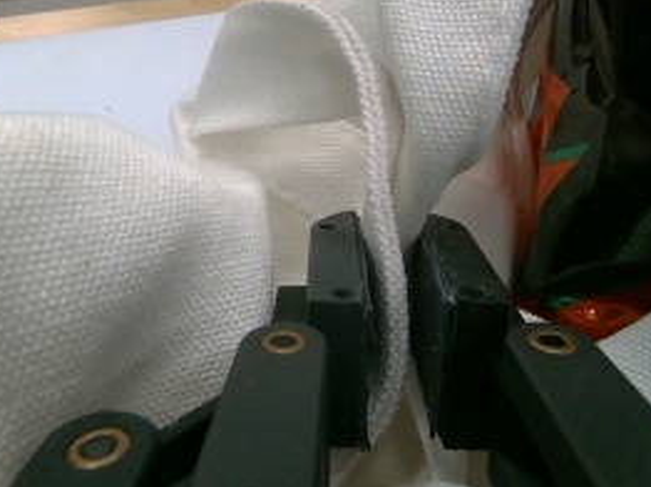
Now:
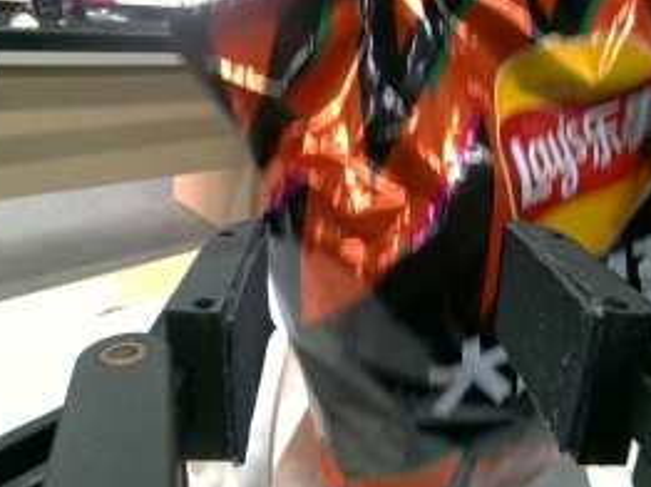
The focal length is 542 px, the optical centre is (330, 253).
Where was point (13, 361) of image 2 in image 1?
[48, 55]
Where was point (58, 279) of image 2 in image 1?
hidden
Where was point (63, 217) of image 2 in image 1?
hidden
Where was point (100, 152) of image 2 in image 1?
out of view
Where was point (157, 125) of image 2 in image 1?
out of view
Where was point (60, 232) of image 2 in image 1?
hidden
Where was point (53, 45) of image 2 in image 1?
out of view
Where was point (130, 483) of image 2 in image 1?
on the gripper
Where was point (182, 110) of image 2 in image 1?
out of view
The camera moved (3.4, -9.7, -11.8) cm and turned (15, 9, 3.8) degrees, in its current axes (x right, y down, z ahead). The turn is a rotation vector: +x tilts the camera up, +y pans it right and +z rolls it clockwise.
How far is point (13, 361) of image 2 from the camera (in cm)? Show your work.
Match in image 1: (48, 55)
Lens distortion: small
Corrected for the turn = (48, 55) rotated by (-15, -9, -3.8) degrees = (-59, 216)
Parallax in y = 216 - 361 = -145 px
Pixels from centre = 216 - 253 = -37 px
Depth = (focal length · move down - pixels from centre · move ahead) / parallax = (542 · (-9.7) - (-37) · (-11.8)) / (-145) = (-5257.4 - 436.6) / (-145) = -5694 / (-145) = 39.3 cm
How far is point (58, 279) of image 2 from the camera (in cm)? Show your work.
Match in image 1: hidden, so can't triangulate
Depth ≈ 175.7 cm
